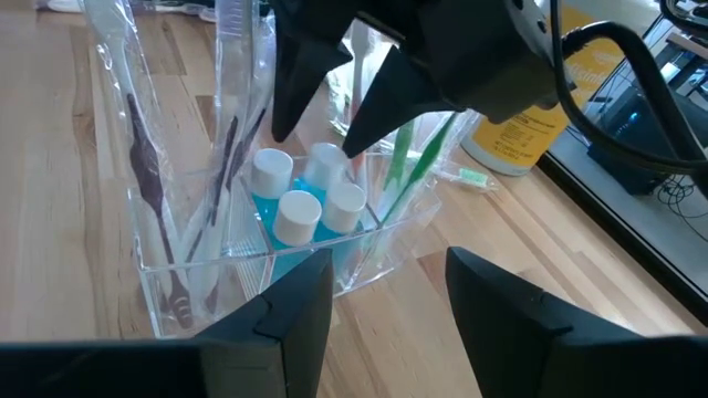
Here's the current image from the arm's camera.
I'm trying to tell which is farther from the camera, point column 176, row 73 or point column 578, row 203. Point column 578, row 203 is the farther one.
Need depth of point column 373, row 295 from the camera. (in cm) Maybe 26.8 cm.
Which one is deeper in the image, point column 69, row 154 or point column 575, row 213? Point column 575, row 213 sits farther back.
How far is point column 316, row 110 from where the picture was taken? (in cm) Approximately 42.1 cm.
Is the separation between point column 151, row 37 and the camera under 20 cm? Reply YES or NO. NO.
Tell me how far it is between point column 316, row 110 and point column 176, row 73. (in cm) The distance is about 15.7 cm.
